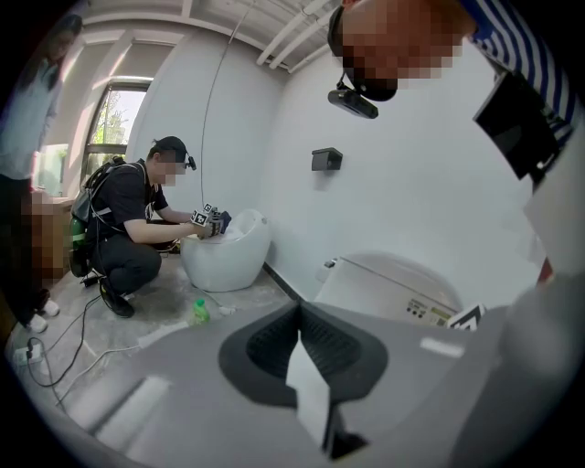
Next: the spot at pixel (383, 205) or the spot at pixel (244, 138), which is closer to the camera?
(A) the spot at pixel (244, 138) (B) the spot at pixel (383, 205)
(B)

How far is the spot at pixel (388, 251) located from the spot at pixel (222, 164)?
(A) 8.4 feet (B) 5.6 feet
(B)

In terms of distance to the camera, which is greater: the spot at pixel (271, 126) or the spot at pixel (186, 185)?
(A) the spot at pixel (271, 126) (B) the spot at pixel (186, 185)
(A)

